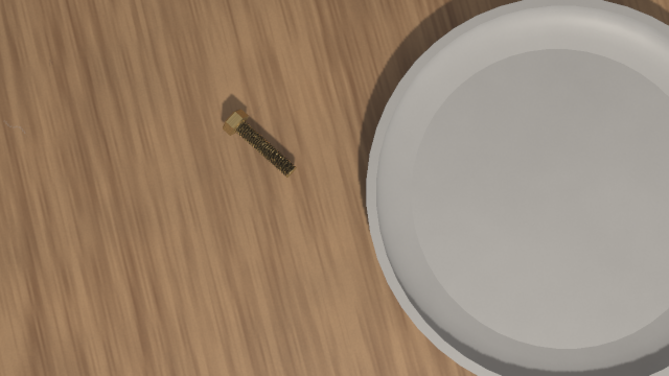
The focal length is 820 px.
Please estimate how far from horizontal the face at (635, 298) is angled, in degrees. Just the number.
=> 0
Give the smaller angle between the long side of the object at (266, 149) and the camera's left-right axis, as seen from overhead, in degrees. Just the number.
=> 42
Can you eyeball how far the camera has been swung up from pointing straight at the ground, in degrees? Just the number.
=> 7
